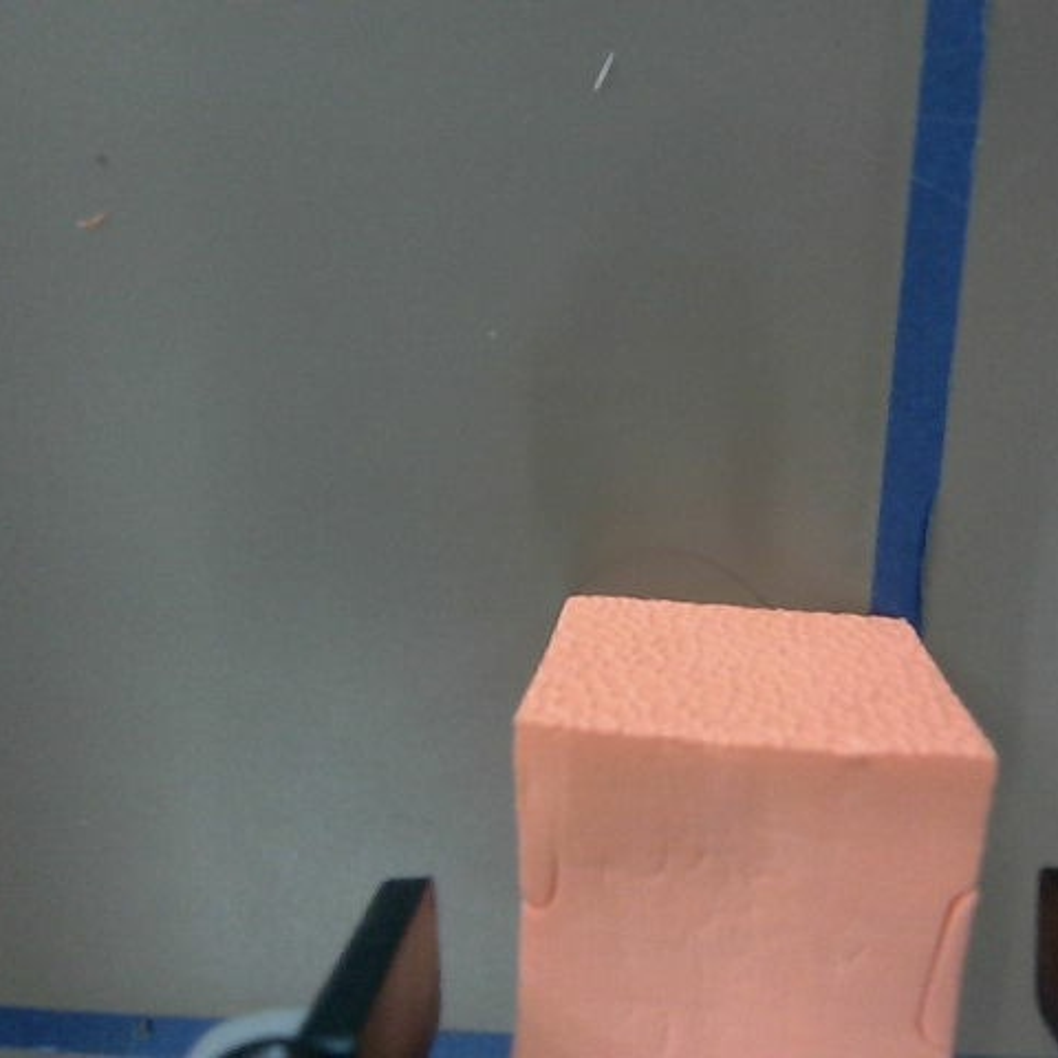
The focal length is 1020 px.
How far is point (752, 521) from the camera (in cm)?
17.8
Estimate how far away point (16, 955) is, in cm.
20.0
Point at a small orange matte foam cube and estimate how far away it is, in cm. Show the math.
Pixel: (754, 787)
Opposite edges: (521, 827), (984, 827)
Size in pixels = 984 - 521 = 463 px
Actual size: about 5.6 cm
Distance from the camera = focal length * actual size / size in pixels = 1020 * 5.6 / 463 = 12.3 cm
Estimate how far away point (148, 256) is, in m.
0.17
